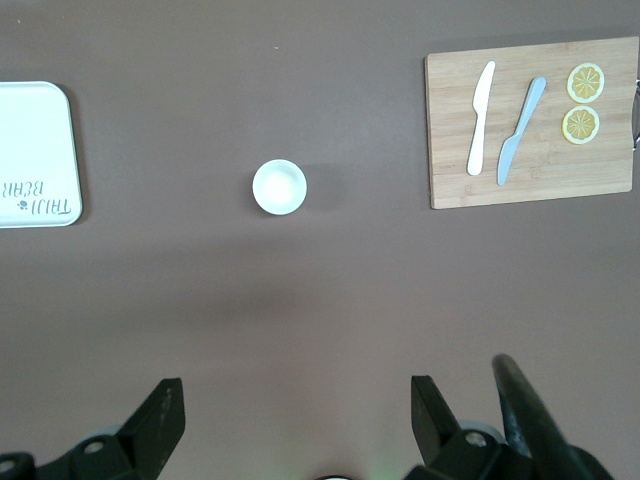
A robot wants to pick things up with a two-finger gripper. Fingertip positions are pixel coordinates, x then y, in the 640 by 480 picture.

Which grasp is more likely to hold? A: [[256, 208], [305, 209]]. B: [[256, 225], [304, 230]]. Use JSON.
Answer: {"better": "A", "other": "misses"}

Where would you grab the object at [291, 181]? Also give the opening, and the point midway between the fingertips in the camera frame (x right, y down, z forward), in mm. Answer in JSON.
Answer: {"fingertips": [[273, 157], [288, 216]], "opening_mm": 90, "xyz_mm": [-62, -82, 588]}

